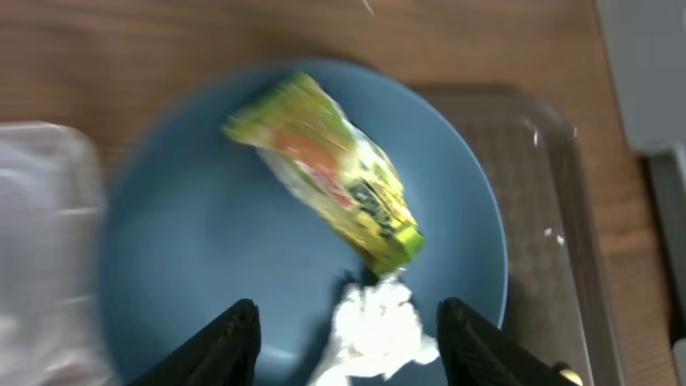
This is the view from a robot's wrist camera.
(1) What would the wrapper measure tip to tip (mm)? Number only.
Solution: 127
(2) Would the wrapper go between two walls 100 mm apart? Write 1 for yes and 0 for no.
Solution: 1
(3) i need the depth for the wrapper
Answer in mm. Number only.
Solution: 208
